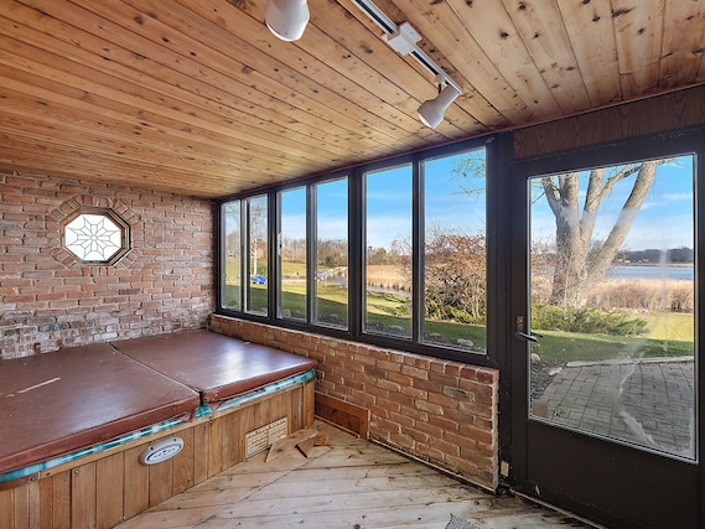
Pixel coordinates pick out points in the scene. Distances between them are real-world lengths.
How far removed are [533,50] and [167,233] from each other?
166 inches

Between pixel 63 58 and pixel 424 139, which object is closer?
pixel 63 58

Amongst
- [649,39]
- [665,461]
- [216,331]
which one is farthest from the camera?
[216,331]

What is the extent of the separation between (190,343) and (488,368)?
3061 millimetres

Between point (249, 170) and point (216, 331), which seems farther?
point (216, 331)

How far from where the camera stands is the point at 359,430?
9.93ft

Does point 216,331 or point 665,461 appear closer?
point 665,461

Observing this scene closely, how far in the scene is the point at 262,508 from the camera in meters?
2.17

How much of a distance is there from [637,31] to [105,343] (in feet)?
15.8

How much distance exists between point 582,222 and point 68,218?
460 centimetres

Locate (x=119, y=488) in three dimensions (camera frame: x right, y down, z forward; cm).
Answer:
(-137, 132, 203)

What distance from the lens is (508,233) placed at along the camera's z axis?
238cm

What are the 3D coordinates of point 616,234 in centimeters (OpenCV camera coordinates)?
(154, -17, 206)

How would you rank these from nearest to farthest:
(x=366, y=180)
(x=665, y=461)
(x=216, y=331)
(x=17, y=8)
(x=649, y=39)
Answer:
(x=17, y=8) < (x=649, y=39) < (x=665, y=461) < (x=366, y=180) < (x=216, y=331)

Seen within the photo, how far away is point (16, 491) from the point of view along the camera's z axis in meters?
1.69

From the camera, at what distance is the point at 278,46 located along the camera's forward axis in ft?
4.71

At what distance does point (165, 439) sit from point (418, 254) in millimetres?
2216

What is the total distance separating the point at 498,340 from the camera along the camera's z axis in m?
2.41

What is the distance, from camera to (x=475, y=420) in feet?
7.84

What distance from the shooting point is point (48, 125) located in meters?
2.16

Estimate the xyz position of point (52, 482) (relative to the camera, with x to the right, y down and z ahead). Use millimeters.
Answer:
(-1566, 1137, 1798)

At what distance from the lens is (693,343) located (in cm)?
182

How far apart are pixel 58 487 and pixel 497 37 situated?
300 centimetres
